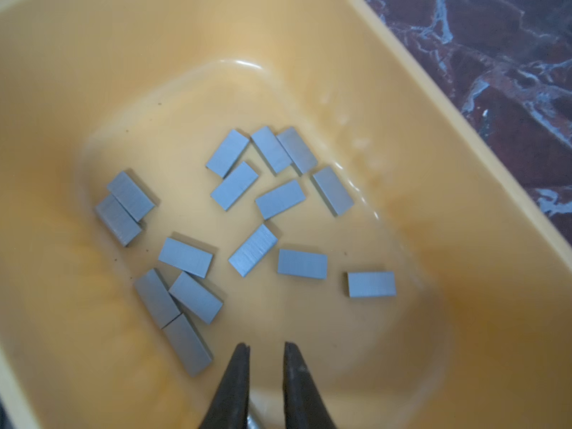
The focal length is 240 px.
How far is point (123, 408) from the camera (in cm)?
9.3
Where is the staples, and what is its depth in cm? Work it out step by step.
Location: (253, 250)
Endpoints: (235, 269), (270, 231)
Size in pixels = sqrt((270 - 235)^2 + (269 - 231)^2) = 52 px
Actual size: about 2.8 cm
Depth = focal length * actual size / size in pixels = 240 * 2.8 / 52 = 12.9 cm
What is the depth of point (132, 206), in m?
0.134
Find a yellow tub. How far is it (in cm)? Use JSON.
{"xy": [22, 111], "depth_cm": 10.6}
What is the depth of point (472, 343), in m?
0.123
